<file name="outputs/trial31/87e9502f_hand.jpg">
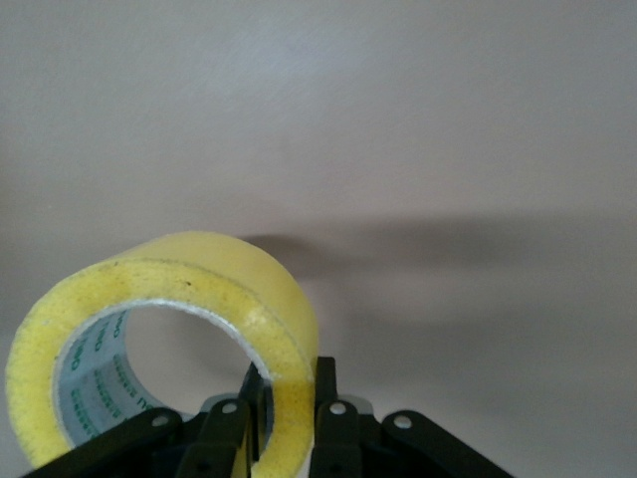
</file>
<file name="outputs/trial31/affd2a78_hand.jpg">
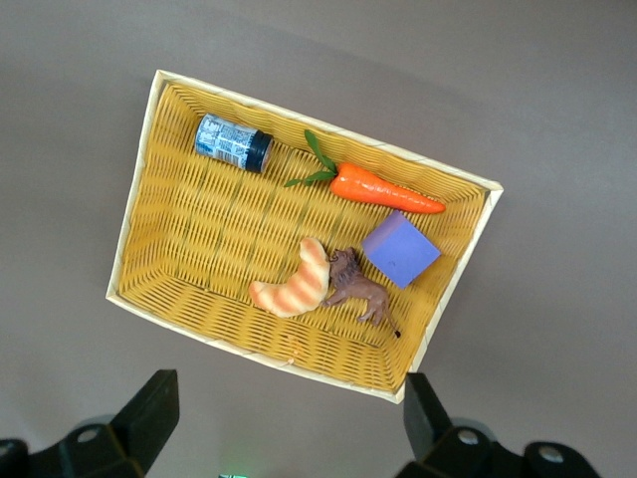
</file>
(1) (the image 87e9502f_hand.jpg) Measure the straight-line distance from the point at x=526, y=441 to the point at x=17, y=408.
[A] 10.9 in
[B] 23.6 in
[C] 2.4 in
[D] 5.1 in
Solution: A
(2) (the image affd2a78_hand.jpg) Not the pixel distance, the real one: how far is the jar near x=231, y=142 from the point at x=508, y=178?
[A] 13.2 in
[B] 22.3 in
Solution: A
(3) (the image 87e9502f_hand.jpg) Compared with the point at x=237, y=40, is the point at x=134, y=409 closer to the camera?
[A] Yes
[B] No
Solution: A
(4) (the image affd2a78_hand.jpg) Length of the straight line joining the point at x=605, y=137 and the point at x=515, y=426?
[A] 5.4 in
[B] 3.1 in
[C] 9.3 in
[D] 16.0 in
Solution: D
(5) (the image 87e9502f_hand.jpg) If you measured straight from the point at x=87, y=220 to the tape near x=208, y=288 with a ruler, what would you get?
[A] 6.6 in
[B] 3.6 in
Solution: A
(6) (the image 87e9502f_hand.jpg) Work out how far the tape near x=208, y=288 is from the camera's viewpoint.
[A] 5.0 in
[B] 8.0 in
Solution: A
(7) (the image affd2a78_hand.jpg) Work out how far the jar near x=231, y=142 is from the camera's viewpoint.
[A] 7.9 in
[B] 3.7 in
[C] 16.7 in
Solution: C
